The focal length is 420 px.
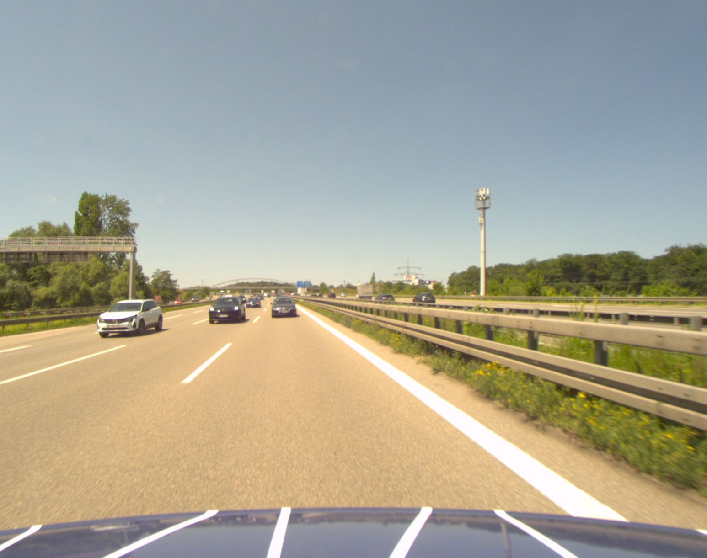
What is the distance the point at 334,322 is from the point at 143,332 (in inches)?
388

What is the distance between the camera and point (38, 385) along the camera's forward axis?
7.53 metres

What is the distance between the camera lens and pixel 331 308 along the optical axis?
3044cm

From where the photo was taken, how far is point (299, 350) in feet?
39.5

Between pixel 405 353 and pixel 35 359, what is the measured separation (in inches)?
419

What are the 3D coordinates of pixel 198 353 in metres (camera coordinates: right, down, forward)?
(-4.70, 2.23, 11.79)

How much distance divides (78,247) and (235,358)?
131ft

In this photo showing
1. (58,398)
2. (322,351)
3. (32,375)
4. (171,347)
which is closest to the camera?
(58,398)

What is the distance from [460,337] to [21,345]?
54.4 ft

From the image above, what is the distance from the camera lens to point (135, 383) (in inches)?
305

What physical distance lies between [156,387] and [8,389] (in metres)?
3.01

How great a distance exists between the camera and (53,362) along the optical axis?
10.5m

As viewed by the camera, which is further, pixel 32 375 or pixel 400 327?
pixel 400 327

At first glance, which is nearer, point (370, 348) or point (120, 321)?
point (370, 348)

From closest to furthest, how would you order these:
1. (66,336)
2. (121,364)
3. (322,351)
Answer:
(121,364)
(322,351)
(66,336)

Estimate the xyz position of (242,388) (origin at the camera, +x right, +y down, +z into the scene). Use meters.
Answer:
(-2.08, 2.02, 7.30)

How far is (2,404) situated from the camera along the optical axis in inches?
236

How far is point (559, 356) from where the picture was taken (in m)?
8.82

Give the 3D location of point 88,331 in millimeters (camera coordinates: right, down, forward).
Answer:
(-14931, 2925, 21145)

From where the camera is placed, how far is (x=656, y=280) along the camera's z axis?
42.8m

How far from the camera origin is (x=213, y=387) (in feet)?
24.1

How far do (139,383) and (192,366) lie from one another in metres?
2.02
